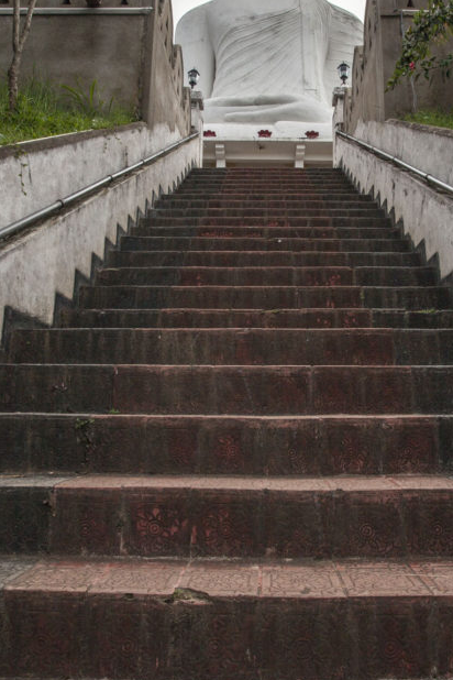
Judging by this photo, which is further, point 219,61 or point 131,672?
point 219,61

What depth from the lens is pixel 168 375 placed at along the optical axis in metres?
2.71

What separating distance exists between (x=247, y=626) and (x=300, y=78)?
41.0 ft

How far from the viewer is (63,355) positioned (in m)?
3.11

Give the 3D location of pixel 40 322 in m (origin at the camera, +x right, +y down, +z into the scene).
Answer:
(-0.99, -0.10, 3.40)

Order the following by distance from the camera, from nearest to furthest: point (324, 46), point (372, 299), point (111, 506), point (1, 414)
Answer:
point (111, 506)
point (1, 414)
point (372, 299)
point (324, 46)

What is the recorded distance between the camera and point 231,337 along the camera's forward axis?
305cm

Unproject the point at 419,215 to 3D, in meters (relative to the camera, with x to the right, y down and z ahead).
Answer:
(1.43, -0.93, 4.49)

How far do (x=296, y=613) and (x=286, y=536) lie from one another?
354 mm

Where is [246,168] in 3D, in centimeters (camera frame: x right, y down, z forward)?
(28, -228, 819)

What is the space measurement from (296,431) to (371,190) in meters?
4.53

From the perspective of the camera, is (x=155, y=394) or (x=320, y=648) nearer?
(x=320, y=648)

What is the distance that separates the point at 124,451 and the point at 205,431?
0.32 m

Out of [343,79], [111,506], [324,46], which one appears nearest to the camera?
[111,506]

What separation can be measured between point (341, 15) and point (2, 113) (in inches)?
439

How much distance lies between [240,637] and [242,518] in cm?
41

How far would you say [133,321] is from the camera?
345 centimetres

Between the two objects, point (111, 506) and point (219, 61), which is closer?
point (111, 506)

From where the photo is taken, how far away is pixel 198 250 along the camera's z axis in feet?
15.1

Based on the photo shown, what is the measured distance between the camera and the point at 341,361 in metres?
3.01

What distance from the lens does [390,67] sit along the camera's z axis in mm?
6353

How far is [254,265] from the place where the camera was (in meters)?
4.29

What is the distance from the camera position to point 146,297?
3767mm
